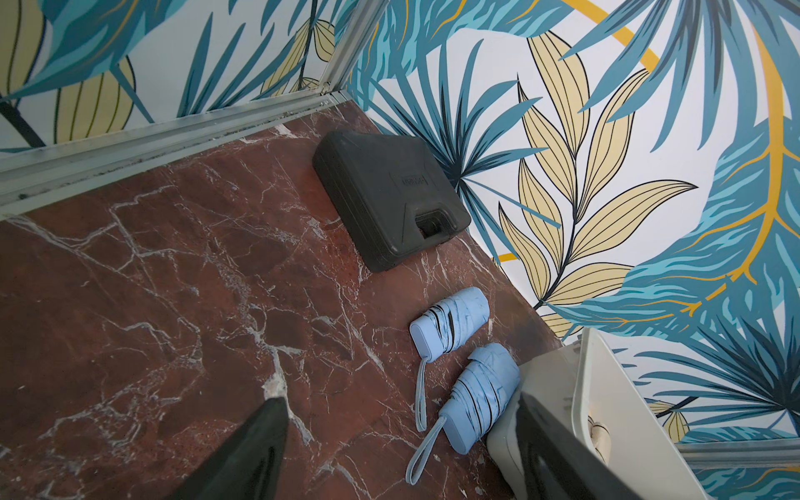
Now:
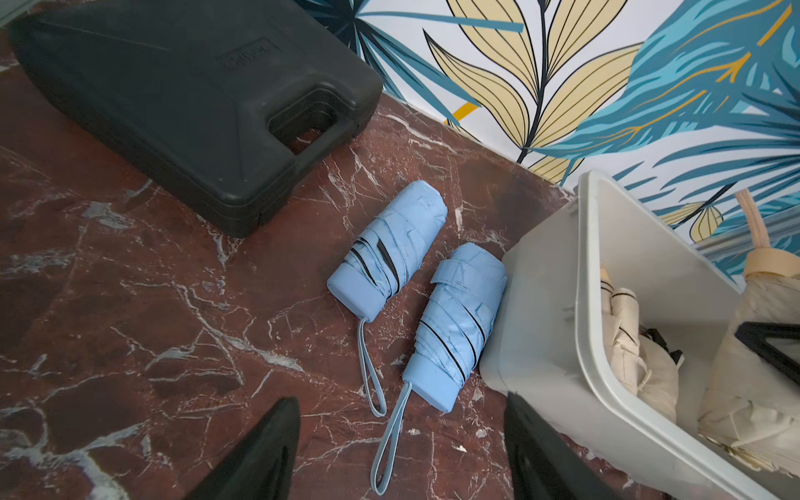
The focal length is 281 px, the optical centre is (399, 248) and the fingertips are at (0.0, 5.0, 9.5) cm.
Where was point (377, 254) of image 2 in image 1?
[446, 319]
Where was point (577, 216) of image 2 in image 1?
[579, 349]
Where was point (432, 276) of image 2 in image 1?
[469, 355]
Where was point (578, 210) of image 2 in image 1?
[580, 346]
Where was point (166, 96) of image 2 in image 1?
[379, 187]
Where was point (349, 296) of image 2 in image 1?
[424, 337]
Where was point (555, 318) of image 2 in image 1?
[556, 406]
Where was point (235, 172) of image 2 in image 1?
[400, 237]
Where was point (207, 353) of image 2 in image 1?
[341, 330]
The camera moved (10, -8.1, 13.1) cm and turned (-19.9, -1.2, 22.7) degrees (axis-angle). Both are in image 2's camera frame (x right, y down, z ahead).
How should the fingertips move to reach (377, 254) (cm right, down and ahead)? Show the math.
In image 1: (446, 319)
Lens distortion: small
With the camera's turn undone = (446, 319) rotated by (19.9, 1.2, -22.7) degrees = (456, 198)
Parallax in x = 456 − 377 = 79 px
Pixels from centre = 456 − 399 = 57 px
Depth = (focal length × move right − pixels from centre × move ahead) ÷ parallax = (281 × 10 − 57 × 13.1) ÷ 79 = (2810 − 746.7) ÷ 79 = 2063.3 ÷ 79 = 26.1 cm
Right of the camera = (x − centre x) × depth ÷ focal length = (377 − 399) × 26.1 ÷ 281 = -2.0 cm
Down from the camera = (y − centre y) × depth ÷ focal length = (254 − 248) × 26.1 ÷ 281 = 0.6 cm
Offset = (right, down, depth) − fingertips = (-2.0, 0.6, 26.1) − (0.0, 5.0, 9.5) = (-2.0, -4.4, 16.6) cm
Between the fingers? no
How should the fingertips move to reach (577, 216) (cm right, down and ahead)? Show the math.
In image 1: (579, 349)
Lens distortion: small, but non-square pixels can throw off triangulation
Depth by eye ≈ 26.1 cm
Right of the camera ≈ 16.6 cm
Down from the camera ≈ -2.8 cm
Offset = (right, down, depth) − fingertips = (16.6, -2.8, 26.1) − (0.0, 5.0, 9.5) = (16.6, -7.8, 16.6) cm
Between the fingers? no
